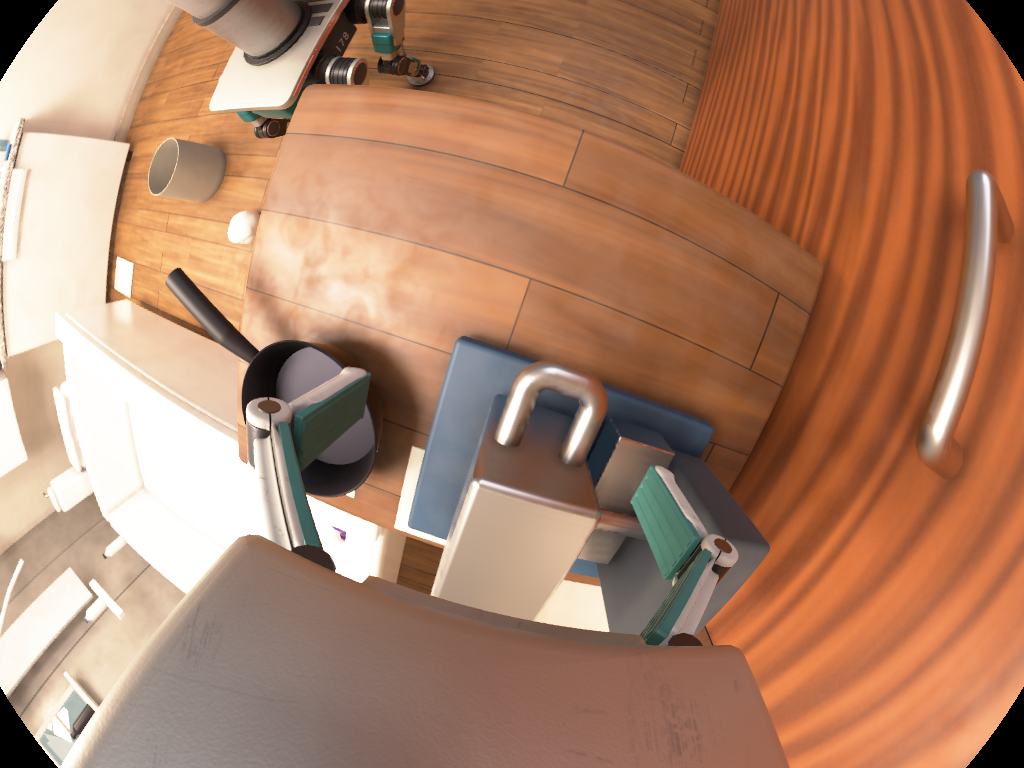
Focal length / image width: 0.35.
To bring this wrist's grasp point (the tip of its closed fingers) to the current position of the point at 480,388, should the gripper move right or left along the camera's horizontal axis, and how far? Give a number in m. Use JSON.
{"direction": "left", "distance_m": 0.023}

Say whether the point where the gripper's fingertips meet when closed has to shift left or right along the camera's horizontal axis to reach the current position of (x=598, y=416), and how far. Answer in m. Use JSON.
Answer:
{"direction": "right", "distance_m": 0.049}

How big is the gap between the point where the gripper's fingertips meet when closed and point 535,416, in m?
0.089

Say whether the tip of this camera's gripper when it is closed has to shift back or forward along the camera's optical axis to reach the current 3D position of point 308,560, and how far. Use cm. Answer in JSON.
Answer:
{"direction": "back", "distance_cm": 12.5}

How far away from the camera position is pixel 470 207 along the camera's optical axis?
0.260 metres

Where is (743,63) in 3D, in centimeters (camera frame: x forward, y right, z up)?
(54.8, 63.4, 87.8)

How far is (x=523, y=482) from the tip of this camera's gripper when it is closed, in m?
0.021

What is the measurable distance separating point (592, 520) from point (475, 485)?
60mm

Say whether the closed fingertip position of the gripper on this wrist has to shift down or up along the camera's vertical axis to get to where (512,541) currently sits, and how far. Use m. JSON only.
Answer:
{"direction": "down", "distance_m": 0.051}

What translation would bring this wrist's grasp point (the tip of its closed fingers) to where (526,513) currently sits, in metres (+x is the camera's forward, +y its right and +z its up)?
(-0.007, 0.009, -0.033)

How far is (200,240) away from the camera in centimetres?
107.9

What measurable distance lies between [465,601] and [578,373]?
0.491 feet

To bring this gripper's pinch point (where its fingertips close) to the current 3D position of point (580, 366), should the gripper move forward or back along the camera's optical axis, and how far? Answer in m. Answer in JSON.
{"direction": "forward", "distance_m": 0.125}

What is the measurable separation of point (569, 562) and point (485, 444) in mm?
79

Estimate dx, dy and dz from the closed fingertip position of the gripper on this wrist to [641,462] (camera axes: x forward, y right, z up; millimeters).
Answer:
(80, 98, -30)

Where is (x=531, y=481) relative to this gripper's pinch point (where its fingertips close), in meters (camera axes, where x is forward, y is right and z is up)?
(0.002, 0.012, -0.020)

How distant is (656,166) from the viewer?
9.50 inches

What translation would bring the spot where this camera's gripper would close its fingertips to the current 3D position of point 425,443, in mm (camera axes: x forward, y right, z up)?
(152, -78, -27)

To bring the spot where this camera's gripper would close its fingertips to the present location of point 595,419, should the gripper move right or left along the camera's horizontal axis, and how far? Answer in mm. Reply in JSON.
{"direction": "right", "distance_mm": 48}

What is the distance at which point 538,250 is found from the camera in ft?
0.880
